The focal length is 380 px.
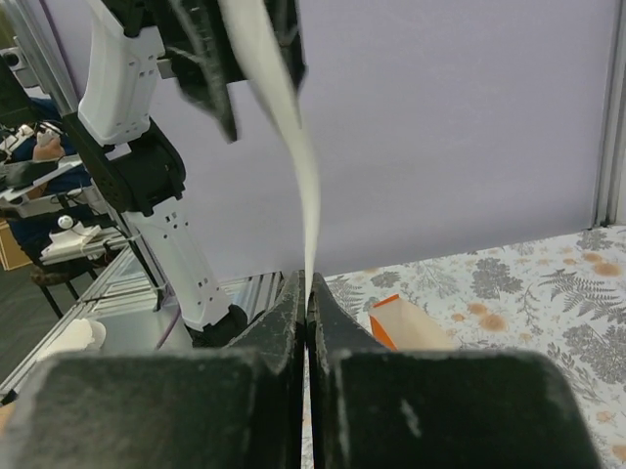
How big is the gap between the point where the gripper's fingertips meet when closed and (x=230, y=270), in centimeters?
81.0

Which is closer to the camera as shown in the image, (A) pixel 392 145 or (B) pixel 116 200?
(B) pixel 116 200

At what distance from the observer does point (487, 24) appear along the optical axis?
66.6 centimetres

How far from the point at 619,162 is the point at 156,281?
3.371 feet

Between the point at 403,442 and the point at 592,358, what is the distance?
644mm

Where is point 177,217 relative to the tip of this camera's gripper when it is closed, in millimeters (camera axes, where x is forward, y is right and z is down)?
(347, -171, -42)

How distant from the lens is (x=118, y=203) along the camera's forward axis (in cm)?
45.2

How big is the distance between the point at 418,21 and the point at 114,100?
0.536 meters

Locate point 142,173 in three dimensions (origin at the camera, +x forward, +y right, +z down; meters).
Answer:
(0.455, -0.202, -0.075)

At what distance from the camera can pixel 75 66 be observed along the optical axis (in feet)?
2.369

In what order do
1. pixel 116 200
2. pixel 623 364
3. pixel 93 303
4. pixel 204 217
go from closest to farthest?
pixel 116 200
pixel 623 364
pixel 204 217
pixel 93 303

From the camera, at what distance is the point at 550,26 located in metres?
0.665

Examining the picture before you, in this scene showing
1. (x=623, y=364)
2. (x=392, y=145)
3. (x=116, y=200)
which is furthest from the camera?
(x=392, y=145)

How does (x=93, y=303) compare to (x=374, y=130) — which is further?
(x=93, y=303)

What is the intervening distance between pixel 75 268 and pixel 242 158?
3.453ft

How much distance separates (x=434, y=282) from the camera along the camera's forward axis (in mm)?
751

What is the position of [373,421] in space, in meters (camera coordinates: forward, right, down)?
(0.030, 0.005, 0.015)

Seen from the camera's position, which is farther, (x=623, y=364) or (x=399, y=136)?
(x=399, y=136)

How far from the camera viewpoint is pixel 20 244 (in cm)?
152.5

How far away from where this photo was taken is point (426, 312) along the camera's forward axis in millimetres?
685

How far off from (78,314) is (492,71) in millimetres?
1110

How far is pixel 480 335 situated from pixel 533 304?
11.6 cm

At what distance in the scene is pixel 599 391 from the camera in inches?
19.04

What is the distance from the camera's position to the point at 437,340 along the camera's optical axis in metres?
0.505

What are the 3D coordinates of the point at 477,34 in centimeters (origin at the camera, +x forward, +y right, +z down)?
(67.4, 29.6, -35.8)

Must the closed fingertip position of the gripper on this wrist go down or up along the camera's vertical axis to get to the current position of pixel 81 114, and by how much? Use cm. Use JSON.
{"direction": "up", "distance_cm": 15.1}

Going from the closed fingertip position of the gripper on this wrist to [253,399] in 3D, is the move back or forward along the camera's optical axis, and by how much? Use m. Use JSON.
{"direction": "back", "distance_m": 0.111}
